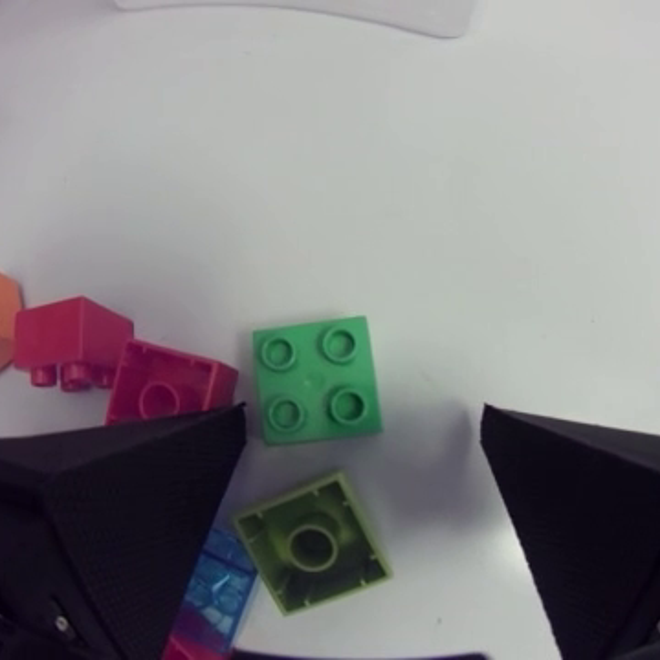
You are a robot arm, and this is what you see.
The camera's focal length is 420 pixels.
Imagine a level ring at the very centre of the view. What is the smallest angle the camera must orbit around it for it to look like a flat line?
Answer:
76°
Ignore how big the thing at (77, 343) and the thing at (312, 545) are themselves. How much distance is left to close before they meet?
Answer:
6cm
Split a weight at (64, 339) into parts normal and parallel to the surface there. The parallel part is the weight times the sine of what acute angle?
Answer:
1°
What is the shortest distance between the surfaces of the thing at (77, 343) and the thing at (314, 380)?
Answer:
5cm
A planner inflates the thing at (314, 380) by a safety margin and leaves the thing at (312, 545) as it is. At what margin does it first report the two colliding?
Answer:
1cm
